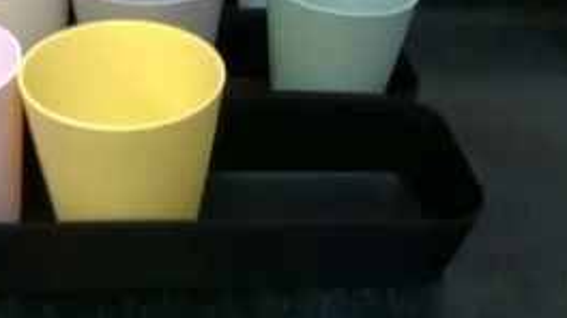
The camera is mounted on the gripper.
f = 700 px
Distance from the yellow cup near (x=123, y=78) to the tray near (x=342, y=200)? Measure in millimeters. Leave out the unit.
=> 121
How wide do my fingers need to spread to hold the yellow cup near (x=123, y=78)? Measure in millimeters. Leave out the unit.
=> 64
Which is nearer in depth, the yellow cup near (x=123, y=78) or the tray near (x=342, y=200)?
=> yellow cup
